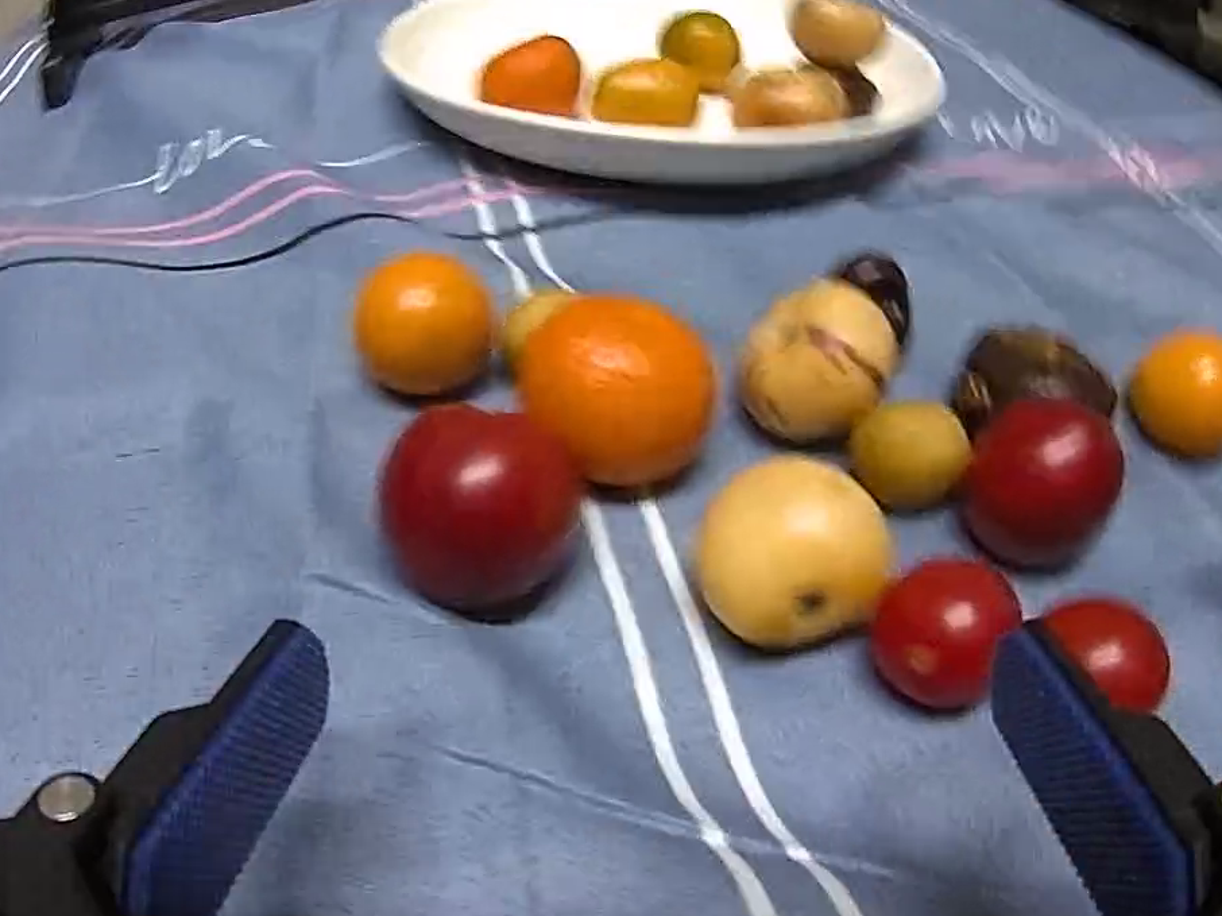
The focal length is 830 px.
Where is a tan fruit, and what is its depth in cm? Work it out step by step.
Location: (793, 559)
Edges: (701, 589), (881, 514)
Size in the image = √((881 − 701)² + (589 − 514)²) = 195 px
Actual size ≈ 3.9 cm
Distance = focal length × actual size ÷ size in the image = 830 × 3.9 ÷ 195 = 16.6 cm
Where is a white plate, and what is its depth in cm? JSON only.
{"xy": [606, 11], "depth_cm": 43.5}
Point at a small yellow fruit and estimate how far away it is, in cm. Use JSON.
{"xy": [907, 455], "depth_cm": 18.8}
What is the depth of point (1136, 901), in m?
0.06
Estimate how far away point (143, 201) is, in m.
0.28
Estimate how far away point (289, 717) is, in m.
0.09
